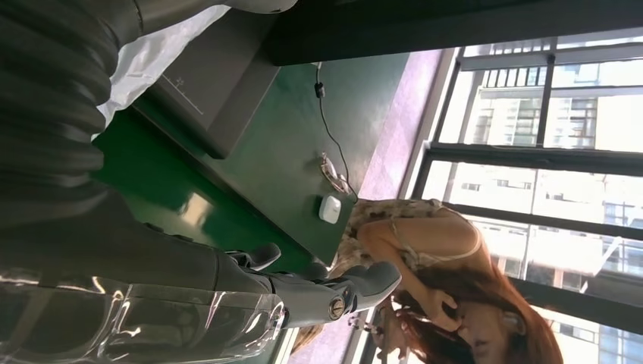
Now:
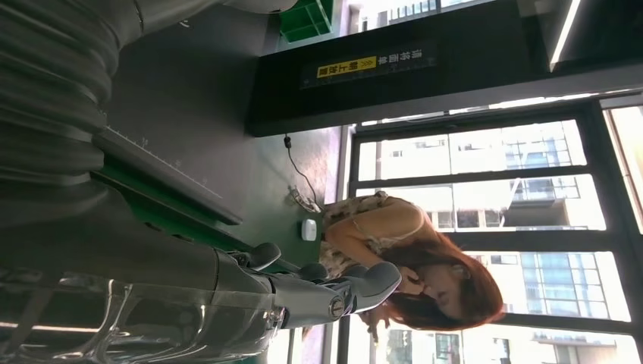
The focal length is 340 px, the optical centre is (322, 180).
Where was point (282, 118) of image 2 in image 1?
[307, 36]
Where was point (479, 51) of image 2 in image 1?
out of view
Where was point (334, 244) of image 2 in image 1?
[365, 245]
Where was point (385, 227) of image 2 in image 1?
[429, 240]
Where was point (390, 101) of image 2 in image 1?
[448, 15]
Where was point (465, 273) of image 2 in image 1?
[519, 326]
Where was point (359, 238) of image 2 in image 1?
[395, 246]
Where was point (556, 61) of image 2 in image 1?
out of view
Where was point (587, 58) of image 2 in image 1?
out of view
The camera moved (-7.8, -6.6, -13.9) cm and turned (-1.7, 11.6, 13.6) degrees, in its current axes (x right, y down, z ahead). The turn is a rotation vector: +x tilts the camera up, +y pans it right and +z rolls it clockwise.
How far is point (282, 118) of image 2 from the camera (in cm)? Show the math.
Match in image 1: (307, 36)
Lens distortion: small
Without the rotation = (307, 36) rotated by (1.7, -11.6, -13.6) degrees = (199, 34)
Shift in y = 34 - 118 = -84 px
Pixels from centre = 34 - 180 = -146 px
Depth = (focal length × move down - pixels from centre × move ahead) / shift = (340 × (-6.6) - (-146) × (-13.9)) / (-84) = (-2244 - 2029.4) / (-84) = -4273.4 / (-84) = 50.9 cm
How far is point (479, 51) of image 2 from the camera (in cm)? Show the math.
Match in image 1: out of view, so can't triangulate
Depth by eye ≈ 41.7 cm
